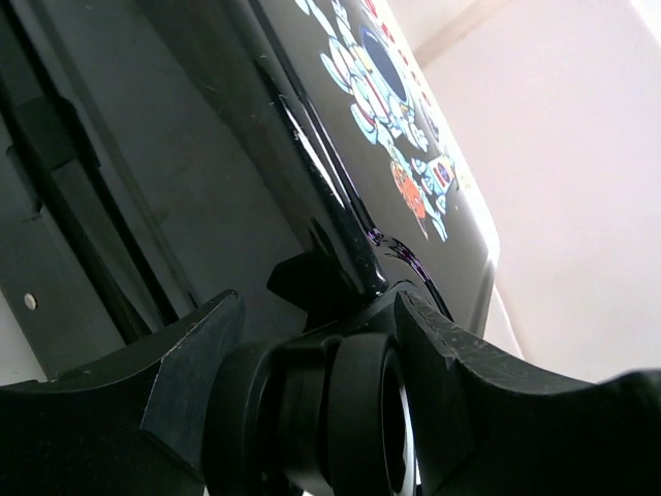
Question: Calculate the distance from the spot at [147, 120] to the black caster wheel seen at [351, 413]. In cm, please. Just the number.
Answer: 16.6

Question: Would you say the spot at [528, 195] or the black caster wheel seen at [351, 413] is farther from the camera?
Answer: spot at [528, 195]

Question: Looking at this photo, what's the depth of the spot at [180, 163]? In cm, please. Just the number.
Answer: 19.0

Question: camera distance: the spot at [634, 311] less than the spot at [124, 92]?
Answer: No.

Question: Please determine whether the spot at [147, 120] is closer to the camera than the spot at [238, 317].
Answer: No.

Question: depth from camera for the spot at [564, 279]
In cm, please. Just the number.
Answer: 66.1

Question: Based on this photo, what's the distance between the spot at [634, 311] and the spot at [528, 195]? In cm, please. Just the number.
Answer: 23.9

